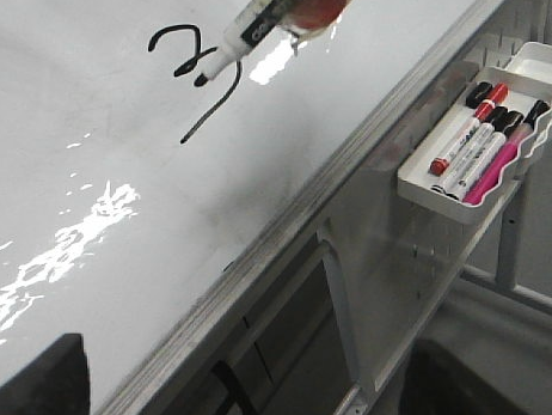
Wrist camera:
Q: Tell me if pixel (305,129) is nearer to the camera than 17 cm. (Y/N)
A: N.
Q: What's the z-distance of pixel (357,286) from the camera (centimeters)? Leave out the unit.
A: 58.0
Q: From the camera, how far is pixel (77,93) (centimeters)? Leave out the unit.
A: 32.3
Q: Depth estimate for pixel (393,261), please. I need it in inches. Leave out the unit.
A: 25.3
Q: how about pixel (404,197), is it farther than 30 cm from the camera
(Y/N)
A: Y.
